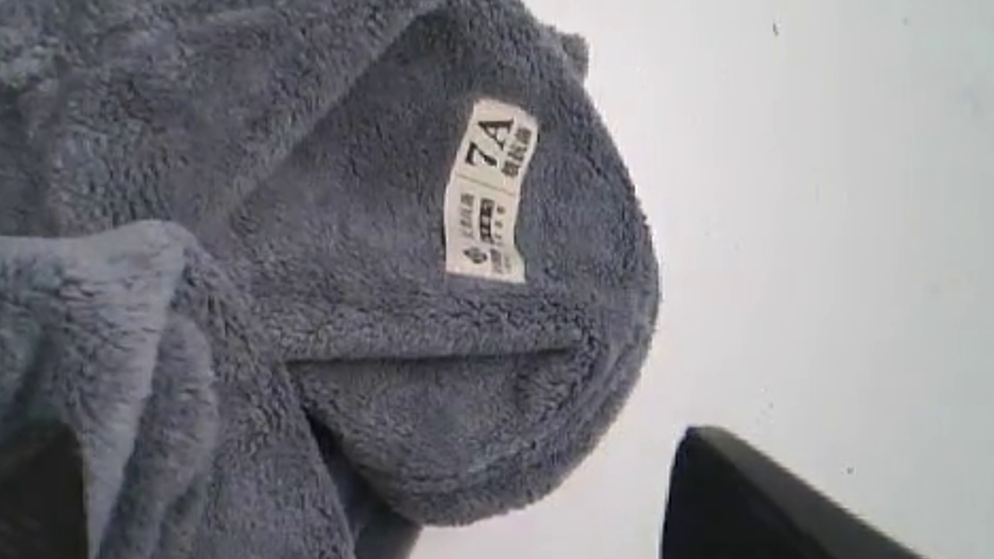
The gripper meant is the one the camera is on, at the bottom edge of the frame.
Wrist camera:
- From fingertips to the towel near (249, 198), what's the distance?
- 139 mm
